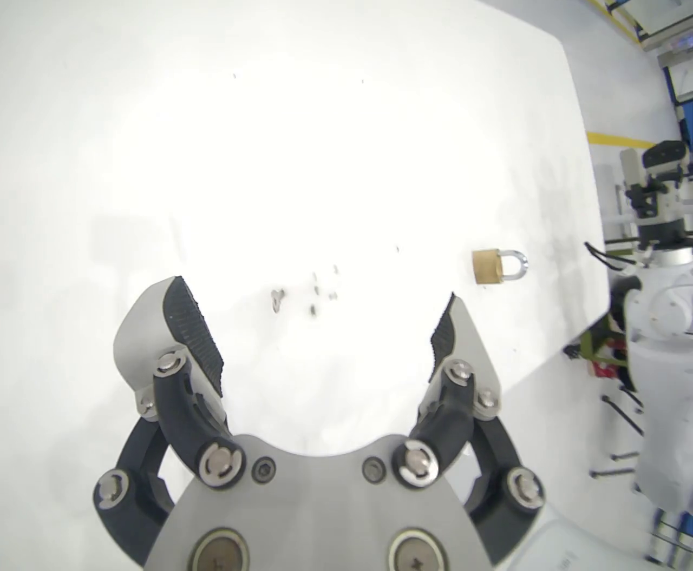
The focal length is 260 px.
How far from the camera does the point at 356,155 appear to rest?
266 millimetres

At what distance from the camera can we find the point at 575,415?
6.102 feet

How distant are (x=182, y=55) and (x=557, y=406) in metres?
2.543

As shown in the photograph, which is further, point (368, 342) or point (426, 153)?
point (426, 153)

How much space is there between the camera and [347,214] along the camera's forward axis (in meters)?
0.260

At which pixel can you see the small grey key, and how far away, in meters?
(277, 300), 0.230 meters

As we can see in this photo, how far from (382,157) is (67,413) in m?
0.353

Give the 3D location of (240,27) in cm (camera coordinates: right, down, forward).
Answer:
(-8.0, -23.7, 21.8)

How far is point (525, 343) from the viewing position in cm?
39.8

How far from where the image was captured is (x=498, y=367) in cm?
36.8

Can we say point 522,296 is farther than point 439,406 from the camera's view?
Yes

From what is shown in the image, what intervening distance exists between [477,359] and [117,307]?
22.4 centimetres

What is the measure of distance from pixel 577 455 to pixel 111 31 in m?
3.198

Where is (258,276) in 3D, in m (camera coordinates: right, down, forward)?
(-0.060, -0.010, 0.222)

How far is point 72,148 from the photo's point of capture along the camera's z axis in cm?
16.6

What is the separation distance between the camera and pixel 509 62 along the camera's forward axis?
38.7 centimetres

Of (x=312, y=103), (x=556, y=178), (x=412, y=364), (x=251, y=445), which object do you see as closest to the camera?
(x=251, y=445)

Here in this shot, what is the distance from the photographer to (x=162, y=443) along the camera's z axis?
8.0 cm
